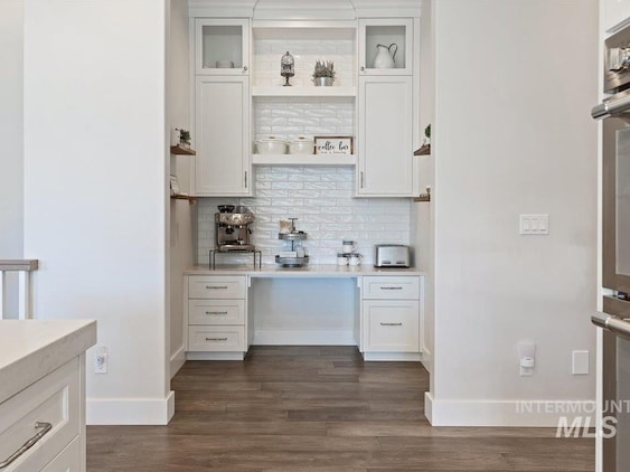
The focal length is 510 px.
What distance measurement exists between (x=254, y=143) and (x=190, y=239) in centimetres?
106

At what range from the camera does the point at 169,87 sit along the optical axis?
121 inches

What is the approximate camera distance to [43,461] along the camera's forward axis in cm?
101

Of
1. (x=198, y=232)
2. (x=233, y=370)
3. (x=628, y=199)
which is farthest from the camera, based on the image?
(x=198, y=232)

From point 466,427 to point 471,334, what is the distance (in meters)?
0.53

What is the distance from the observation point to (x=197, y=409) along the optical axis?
319cm

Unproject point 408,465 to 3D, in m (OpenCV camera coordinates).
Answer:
(0.45, 1.11, 2.48)

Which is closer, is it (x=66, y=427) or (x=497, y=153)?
(x=66, y=427)

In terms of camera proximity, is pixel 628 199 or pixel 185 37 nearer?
pixel 628 199

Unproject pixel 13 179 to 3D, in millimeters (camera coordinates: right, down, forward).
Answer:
(-2169, -407, 3673)

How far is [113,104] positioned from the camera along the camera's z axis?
2.95 meters

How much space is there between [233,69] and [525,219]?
110 inches

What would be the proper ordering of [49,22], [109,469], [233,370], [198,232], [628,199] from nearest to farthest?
[628,199], [109,469], [49,22], [233,370], [198,232]

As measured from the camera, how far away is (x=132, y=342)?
2973 mm

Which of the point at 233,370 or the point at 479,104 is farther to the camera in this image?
the point at 233,370

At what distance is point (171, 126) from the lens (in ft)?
12.4

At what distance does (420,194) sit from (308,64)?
65.7 inches

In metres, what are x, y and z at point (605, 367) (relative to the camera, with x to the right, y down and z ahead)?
(0.84, 0.38, 1.50)

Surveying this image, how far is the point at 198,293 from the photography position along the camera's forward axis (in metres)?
4.30

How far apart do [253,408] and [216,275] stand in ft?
4.57

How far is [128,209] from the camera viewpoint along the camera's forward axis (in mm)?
2958

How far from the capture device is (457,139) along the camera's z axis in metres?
2.97

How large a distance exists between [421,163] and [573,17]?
169 cm
